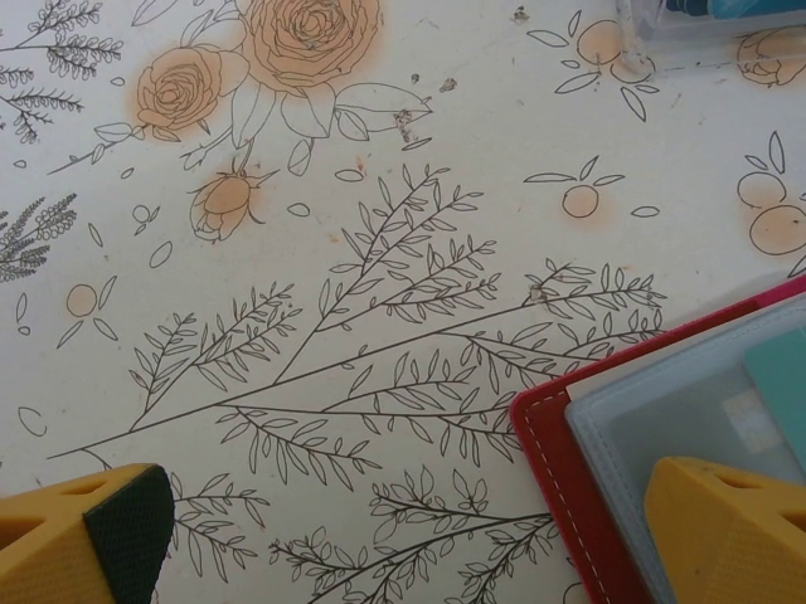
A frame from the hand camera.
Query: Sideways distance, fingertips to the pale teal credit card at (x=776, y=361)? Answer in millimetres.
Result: right by 73 millimetres
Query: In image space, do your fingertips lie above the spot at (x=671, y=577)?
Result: yes
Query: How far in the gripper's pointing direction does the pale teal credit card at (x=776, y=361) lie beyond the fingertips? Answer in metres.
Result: 0.014 metres
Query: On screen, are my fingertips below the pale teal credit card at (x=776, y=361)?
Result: yes
